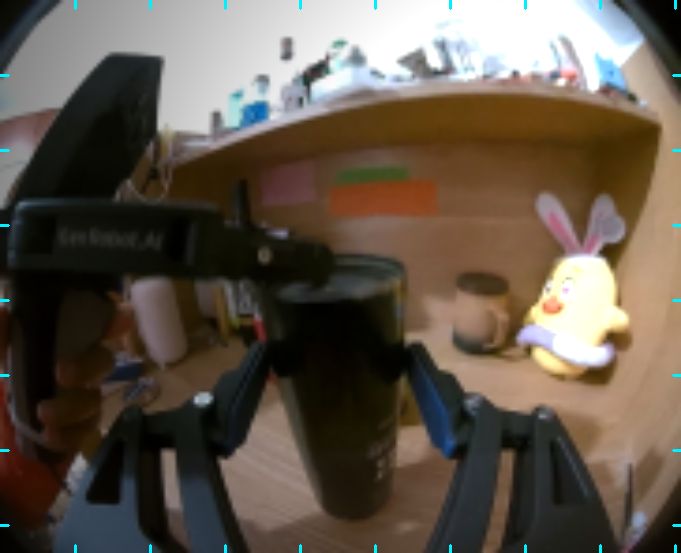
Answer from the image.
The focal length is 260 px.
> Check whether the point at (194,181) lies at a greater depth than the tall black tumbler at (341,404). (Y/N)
Y.
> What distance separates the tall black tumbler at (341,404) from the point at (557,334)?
Around 305 millimeters.
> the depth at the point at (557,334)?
Around 235 millimeters.
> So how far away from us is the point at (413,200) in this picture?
Around 436 millimeters.
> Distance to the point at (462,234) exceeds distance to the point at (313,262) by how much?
Around 296 millimeters.
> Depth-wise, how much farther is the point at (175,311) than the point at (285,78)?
Around 105 millimeters.
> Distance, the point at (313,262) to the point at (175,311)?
Around 400 millimeters.
